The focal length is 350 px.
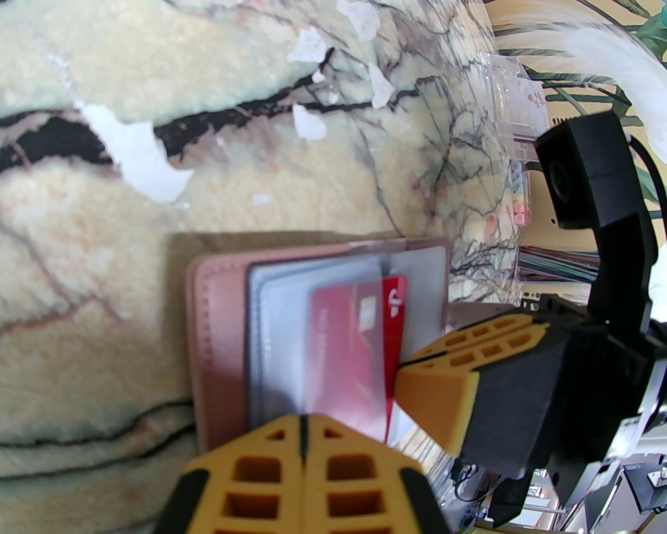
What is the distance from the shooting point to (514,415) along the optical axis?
94 millimetres

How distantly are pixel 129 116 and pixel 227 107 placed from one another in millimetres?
27

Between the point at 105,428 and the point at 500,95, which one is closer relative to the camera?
the point at 105,428

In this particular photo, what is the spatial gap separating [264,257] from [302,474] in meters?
0.051

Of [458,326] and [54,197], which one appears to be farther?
[458,326]

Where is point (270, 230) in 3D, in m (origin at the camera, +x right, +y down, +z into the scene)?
(-0.009, -0.007, 0.096)

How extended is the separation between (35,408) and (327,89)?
126 millimetres

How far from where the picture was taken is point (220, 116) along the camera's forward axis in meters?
0.081

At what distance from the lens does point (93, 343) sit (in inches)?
2.39

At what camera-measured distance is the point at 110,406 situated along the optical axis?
0.205 feet

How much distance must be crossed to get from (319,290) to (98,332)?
5.8 cm

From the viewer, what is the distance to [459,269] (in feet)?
0.726

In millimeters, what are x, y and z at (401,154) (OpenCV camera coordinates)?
(46, -47, 152)

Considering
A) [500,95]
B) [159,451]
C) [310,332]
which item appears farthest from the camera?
[500,95]

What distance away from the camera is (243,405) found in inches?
3.15

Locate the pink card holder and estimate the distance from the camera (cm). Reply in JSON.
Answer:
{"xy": [219, 324], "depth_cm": 7.6}

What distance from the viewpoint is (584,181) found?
9.0 cm

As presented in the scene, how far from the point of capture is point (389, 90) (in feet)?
0.470
